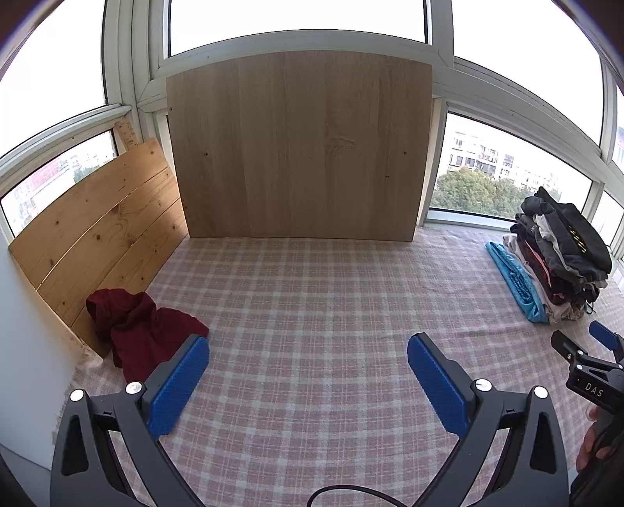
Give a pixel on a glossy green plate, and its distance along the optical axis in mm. I can't tell, because I don't see any glossy green plate.
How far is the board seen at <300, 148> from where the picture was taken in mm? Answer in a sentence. That's 427 millimeters.
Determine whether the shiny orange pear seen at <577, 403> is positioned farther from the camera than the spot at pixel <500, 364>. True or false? This photo doesn't show any shiny orange pear.
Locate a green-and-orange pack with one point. I can't spot any green-and-orange pack.
